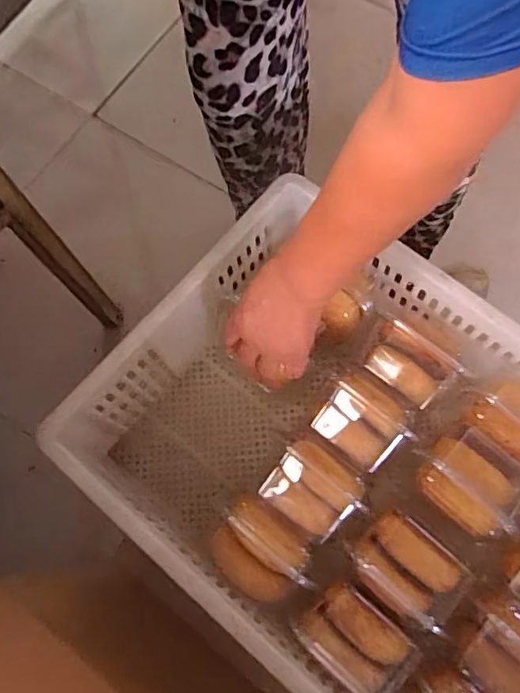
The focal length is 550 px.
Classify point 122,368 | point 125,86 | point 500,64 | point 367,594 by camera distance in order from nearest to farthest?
point 500,64 → point 367,594 → point 122,368 → point 125,86

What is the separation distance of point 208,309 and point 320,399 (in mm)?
178

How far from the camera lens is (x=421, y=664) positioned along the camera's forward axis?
50.8 cm

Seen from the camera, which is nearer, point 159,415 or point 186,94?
point 159,415

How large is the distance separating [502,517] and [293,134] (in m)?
0.62

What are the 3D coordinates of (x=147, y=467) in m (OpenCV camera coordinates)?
(-0.140, 0.156, 0.706)

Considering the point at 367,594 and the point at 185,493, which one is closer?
the point at 367,594

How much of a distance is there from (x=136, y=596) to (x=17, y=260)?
73.4cm

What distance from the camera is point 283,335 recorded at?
531 millimetres

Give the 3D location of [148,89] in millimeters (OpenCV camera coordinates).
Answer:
(-243, -568, 1278)

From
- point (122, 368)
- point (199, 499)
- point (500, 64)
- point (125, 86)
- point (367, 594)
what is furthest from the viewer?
point (125, 86)

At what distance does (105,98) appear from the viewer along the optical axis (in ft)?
4.11

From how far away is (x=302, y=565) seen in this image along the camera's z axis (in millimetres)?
548

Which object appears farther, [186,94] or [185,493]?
[186,94]

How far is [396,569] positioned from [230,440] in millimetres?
264

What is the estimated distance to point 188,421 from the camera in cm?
72.6

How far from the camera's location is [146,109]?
1272 millimetres

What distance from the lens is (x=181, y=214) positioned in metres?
1.21

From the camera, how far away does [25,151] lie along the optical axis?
44.46 inches

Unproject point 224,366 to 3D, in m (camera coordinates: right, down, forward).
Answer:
(-0.044, 0.030, 0.737)

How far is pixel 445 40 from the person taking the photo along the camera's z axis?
25.6 centimetres

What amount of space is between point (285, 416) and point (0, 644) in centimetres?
38.6

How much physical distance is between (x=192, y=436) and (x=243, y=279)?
0.21 meters
